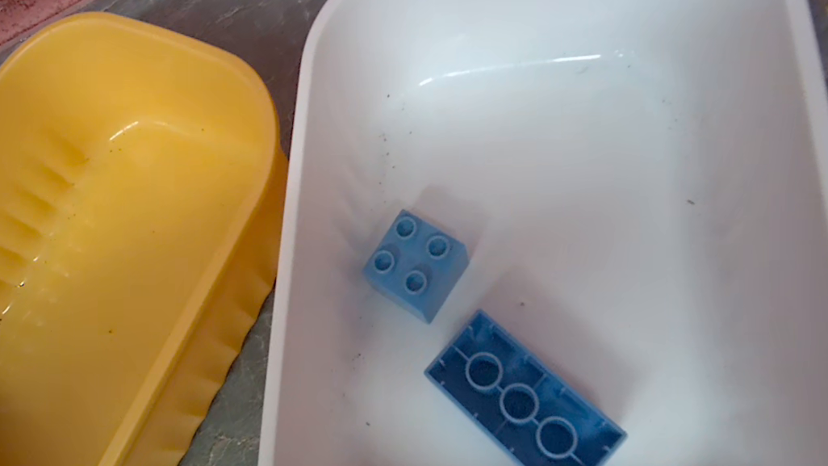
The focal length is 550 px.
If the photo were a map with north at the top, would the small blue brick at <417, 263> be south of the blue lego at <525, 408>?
no

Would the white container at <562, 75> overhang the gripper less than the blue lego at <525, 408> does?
no

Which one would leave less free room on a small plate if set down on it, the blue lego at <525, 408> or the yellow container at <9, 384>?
the yellow container

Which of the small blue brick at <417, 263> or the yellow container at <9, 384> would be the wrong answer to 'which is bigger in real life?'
the small blue brick

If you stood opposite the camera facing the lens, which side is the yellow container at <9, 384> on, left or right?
right

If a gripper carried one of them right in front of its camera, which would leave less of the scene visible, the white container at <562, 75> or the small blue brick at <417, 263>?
the white container

